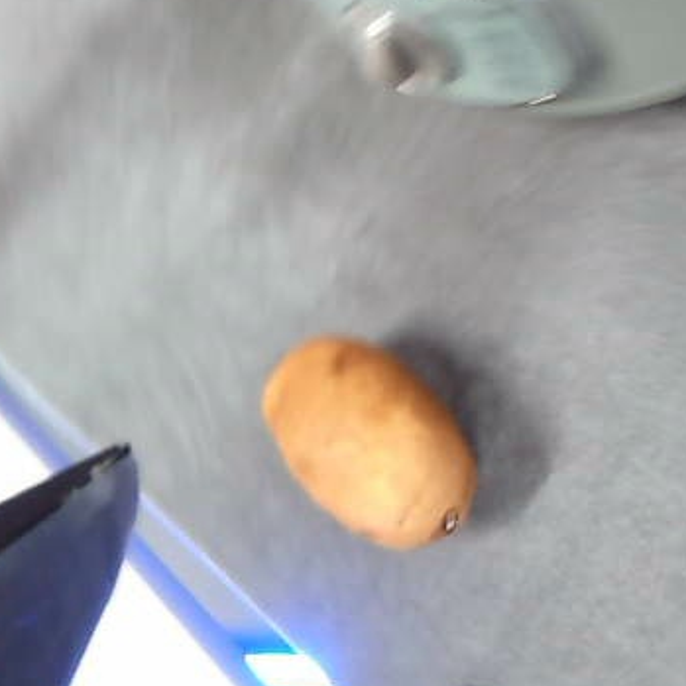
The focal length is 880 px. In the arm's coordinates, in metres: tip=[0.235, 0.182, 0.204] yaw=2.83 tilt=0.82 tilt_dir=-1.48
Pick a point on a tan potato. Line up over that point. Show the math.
Tan potato: pixel (374, 447)
Going straight down, the gripper lands at: (678, 567)
Offset right in the picture: about -0.094 m
Offset up in the picture: about 0.039 m
Picture right, in the arm's axes = (cos(yaw), sin(yaw)) = (cos(2.83), sin(2.83)) = (-0.952, 0.307)
Picture up, in the arm's axes = (-sin(yaw), cos(yaw)) = (-0.307, -0.952)
Move = offset right * picture right + offset up * picture up = -0.094 * (-0.952, 0.307) + 0.039 * (-0.307, -0.952) = (0.078, -0.066) m
Goal = tip + move = (0.235, 0.182) + (0.078, -0.066) = (0.313, 0.116) m
Distance to move = sqrt(0.078^2 + (-0.066)^2) = 0.102 m
Lined up before moving (within 0.02 m)? 0.102 >= 0.02, so no
